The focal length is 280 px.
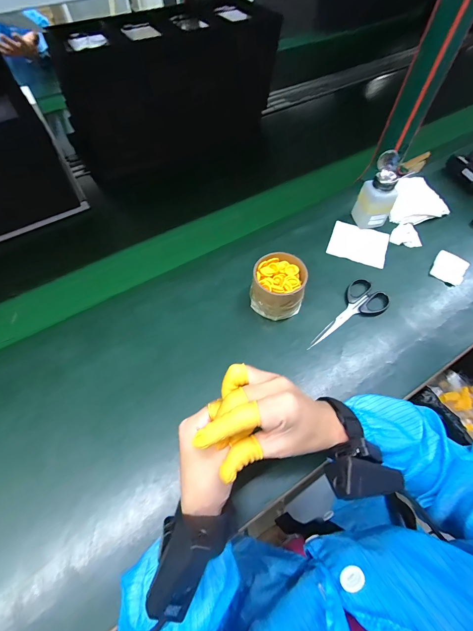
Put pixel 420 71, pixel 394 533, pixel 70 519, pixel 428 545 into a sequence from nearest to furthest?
1. pixel 428 545
2. pixel 394 533
3. pixel 70 519
4. pixel 420 71

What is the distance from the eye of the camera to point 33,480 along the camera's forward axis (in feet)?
1.154

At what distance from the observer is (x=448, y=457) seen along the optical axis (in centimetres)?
29.8

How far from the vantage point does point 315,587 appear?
0.800ft

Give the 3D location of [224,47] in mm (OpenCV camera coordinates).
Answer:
(-28, -607, 605)

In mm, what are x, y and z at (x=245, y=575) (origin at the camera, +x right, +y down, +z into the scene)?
(12, 361, 402)

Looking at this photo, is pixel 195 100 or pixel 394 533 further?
pixel 195 100

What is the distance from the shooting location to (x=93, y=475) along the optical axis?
1.166 ft

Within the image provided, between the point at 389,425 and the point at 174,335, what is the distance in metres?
0.312

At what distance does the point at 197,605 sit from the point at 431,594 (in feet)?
0.586

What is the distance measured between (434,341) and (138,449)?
1.496 feet

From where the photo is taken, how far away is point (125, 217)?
0.783m

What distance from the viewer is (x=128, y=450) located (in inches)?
14.43

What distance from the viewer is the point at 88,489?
0.349 metres

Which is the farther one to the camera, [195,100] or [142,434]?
[195,100]

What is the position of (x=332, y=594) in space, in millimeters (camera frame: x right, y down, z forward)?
(74, 215, 223)

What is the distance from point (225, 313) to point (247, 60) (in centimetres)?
61.1

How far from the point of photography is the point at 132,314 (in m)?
0.486

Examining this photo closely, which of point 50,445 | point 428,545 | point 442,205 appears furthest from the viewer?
point 442,205

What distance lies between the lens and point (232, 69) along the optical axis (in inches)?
24.86

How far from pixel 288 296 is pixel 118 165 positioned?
62.3 cm

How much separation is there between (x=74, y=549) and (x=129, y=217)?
0.727 m

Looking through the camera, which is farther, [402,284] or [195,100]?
[195,100]
